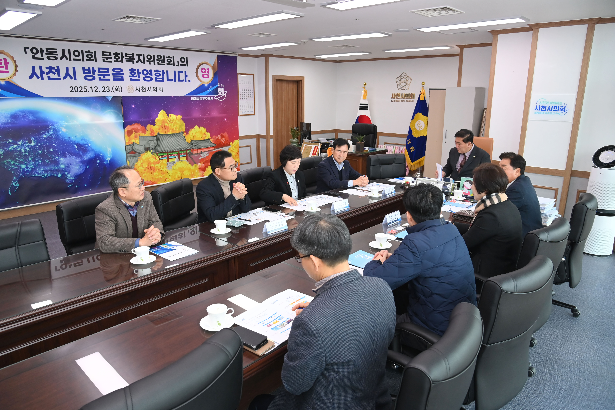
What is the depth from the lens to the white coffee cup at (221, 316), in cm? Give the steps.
Edges: (207, 311), (234, 311)
Physical span across the view ~ 12.2 cm
Span in pixels = 234 - 207 = 27 px
Focal length ~ 410 px
Distance = focal length * physical span / span in pixels = 410 * 12.2 / 27 = 185.3 cm
